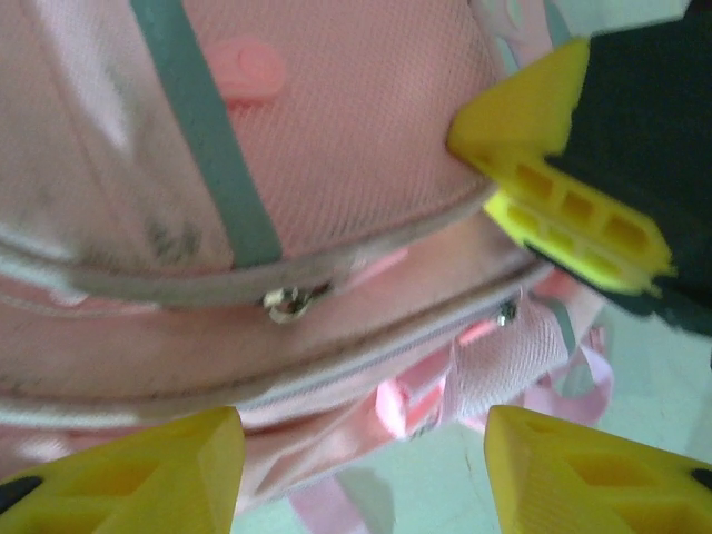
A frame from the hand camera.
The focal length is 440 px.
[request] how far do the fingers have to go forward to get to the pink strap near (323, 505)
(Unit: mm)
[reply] 71 mm.
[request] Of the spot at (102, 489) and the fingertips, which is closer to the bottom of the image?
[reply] The spot at (102, 489).
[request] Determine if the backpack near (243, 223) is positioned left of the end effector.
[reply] Yep.
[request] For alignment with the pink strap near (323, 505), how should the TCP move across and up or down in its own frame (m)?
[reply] Left 0.019 m and down 0.131 m.
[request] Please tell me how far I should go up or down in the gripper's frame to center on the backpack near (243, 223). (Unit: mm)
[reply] Up 37 mm.
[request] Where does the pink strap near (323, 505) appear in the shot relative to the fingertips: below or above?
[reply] Below.
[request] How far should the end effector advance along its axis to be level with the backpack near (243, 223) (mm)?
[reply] 25 mm.
